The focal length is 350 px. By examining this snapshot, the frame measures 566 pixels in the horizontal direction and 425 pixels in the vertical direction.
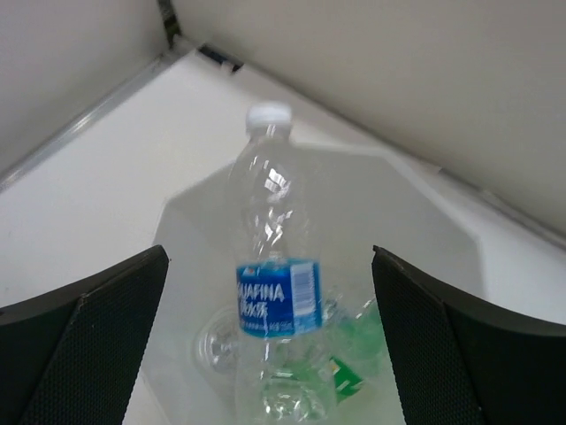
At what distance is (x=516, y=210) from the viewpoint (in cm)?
54.9

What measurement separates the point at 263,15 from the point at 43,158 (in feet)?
1.481

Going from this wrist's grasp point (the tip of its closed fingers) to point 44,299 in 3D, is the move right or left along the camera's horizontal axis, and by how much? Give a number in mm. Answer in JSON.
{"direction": "left", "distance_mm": 56}

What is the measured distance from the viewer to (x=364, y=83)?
0.553 m

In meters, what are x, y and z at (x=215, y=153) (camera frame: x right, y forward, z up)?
(-0.117, 0.598, 0.111)

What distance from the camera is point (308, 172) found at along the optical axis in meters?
0.262

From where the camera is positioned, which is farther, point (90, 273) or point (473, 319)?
point (90, 273)

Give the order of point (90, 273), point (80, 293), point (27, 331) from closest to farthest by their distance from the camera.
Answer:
point (27, 331) → point (80, 293) → point (90, 273)

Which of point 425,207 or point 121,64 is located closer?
point 425,207

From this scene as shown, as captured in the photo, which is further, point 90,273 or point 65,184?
point 65,184

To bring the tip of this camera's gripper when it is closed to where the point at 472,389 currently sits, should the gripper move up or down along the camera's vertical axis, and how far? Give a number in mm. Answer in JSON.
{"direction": "down", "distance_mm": 19}

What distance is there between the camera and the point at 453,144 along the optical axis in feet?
1.760

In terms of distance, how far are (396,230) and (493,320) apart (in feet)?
0.623

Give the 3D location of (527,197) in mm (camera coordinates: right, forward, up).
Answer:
(373, 523, 30)

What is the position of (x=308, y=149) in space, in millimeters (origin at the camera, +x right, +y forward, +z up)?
(18, 250, 49)

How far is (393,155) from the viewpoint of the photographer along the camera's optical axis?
1.963ft

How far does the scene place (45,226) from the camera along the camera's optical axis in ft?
1.763

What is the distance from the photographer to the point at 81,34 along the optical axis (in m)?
0.608

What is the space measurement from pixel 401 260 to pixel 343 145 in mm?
505

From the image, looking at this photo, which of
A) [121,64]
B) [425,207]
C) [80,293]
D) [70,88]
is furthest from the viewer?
[121,64]

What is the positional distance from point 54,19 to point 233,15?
29.4 centimetres

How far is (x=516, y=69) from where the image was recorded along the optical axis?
0.398 meters

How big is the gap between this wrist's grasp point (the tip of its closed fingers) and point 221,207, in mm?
121

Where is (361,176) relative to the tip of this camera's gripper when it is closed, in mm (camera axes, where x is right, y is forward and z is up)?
(64, 105, 47)

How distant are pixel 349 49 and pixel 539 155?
30.4cm

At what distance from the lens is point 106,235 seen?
531 mm
